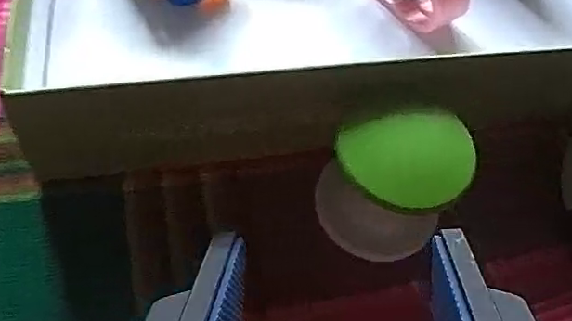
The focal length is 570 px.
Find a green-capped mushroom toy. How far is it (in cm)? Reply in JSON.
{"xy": [401, 167], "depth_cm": 12.6}
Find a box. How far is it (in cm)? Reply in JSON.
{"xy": [86, 62], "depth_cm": 16.2}
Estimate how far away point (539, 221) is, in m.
0.158
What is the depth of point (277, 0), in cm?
19.4
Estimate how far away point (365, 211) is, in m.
0.142
